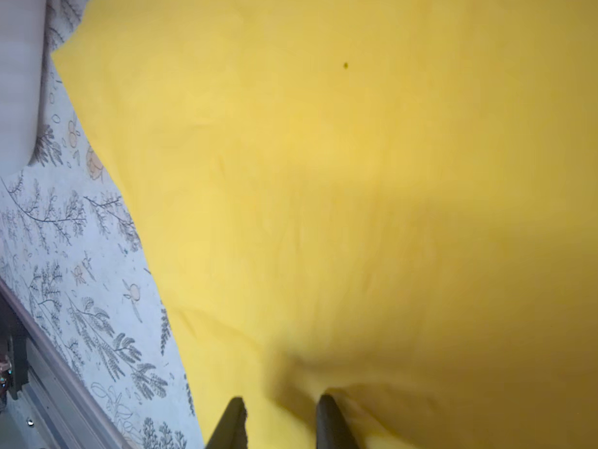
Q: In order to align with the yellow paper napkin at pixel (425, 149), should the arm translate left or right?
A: right
